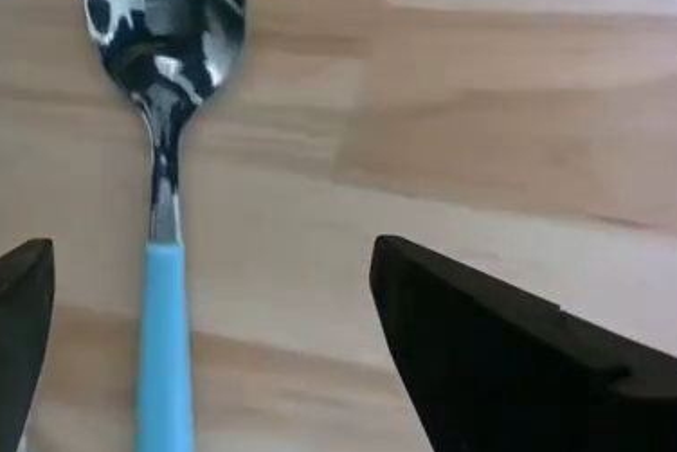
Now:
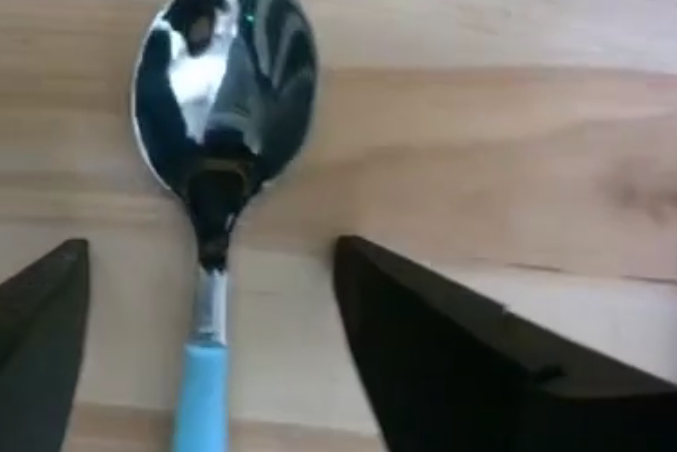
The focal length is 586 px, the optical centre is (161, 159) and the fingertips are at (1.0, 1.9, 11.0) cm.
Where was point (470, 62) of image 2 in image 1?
[561, 8]
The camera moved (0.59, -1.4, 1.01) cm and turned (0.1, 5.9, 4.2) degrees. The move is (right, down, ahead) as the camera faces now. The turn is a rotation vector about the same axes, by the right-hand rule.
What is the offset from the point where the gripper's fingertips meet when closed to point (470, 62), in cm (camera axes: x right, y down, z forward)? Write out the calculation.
Match in image 1: (561, 8)
Lens distortion: small
With the camera's turn undone = (561, 8) rotated by (-0.1, -5.9, -4.2) degrees = (467, -7)
Shift in y = -7 − 62 = -69 px
Pixels from centre = -7 − 159 = -166 px
Depth = (focal length × move down − pixels from centre × move ahead) / shift = (586 × (-1.4) − (-166) × 1.01) / (-69) = (-820.4 − (-167.66)) / (-69) = -652.74 / (-69) = 9.5 cm
Right of the camera = (x − centre x) × depth / focal length = (470 − 161) × 9.5 / 586 = 5.0 cm
Down from the camera = (y − centre y) × depth / focal length = (62 − 159) × 9.5 / 586 = -1.6 cm
From the fingertips = (right, down, depth) − fingertips = (5.0, -1.6, 9.5) − (1.0, 1.9, 11.0) = (4.0, -3.5, -1.5) cm
Between the fingers? no
